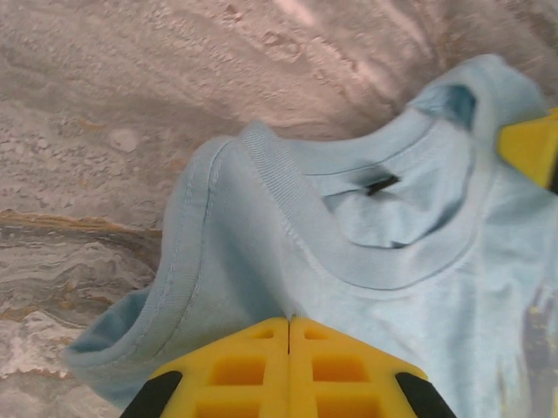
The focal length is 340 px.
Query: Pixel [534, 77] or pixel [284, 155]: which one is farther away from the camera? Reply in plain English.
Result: Pixel [534, 77] lies farther out.
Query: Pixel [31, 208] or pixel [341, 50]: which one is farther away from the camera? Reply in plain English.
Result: Pixel [341, 50] lies farther out.
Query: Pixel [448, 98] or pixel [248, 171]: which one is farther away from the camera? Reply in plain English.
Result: Pixel [448, 98] lies farther out.
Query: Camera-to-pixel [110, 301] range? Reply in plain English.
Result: It's roughly 13.5 centimeters from the lens.
